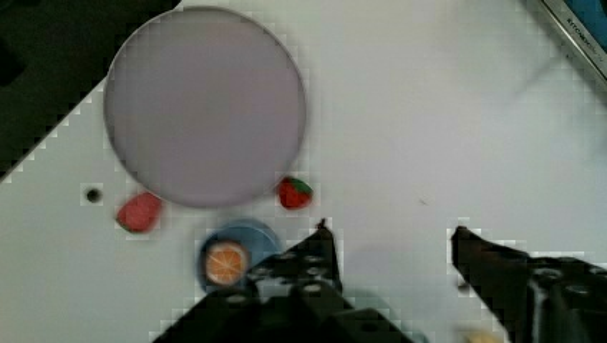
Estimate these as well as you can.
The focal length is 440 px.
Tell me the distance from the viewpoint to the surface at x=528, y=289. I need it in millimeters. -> 126 mm
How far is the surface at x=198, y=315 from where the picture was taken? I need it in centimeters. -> 9.8 cm
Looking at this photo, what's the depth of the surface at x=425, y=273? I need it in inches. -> 21.5 in
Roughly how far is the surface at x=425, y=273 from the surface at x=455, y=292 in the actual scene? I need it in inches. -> 1.7 in
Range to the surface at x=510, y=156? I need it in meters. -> 0.557 m
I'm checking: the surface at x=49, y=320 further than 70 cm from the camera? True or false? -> false
